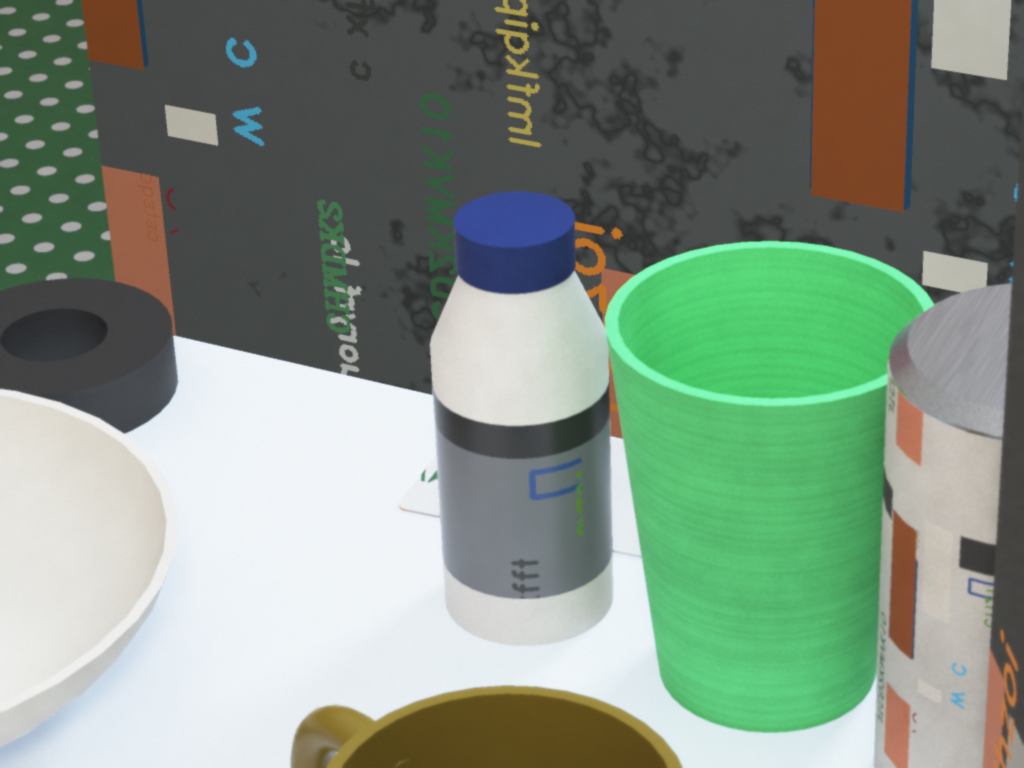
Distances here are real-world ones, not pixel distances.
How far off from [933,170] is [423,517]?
39.8 centimetres

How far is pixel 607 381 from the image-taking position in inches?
28.70

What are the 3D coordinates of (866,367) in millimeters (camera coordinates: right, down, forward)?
(88, -4, 717)

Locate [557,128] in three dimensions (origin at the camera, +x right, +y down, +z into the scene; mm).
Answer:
(19, -107, 1203)

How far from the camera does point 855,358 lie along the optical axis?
2.358 ft

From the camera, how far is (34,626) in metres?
0.757

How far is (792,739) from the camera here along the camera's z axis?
711 millimetres

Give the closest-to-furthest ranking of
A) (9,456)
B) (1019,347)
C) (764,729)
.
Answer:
(1019,347)
(764,729)
(9,456)

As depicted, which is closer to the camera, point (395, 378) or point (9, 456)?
point (9, 456)

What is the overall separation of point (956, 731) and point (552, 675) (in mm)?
125

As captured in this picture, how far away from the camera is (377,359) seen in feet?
4.298

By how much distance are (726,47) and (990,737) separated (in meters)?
0.573

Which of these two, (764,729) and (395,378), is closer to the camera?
(764,729)

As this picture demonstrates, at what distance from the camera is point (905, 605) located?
64.8 centimetres

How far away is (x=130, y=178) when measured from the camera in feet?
4.350

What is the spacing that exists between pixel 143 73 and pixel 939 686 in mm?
726

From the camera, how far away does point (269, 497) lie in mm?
815

